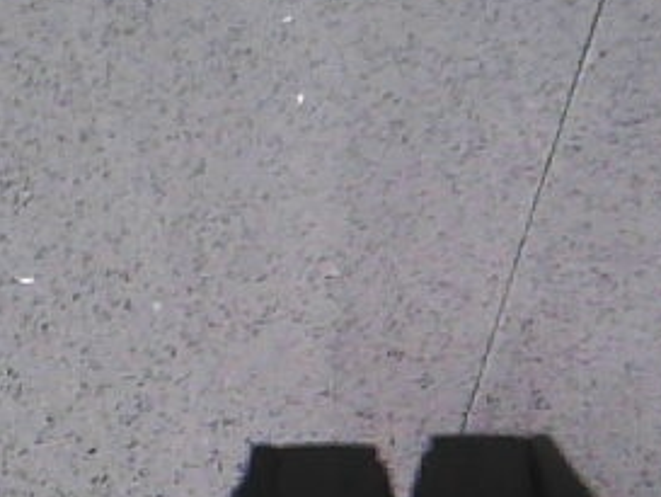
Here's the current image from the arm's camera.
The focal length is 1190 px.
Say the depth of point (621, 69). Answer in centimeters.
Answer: 46.1
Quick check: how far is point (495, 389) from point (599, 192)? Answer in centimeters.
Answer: 8.8
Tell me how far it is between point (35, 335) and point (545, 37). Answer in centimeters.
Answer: 22.4
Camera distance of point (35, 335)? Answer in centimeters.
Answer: 40.0
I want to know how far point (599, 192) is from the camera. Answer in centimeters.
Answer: 43.6
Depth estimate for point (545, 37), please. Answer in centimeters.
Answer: 46.6
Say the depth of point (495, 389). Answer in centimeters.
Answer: 40.0
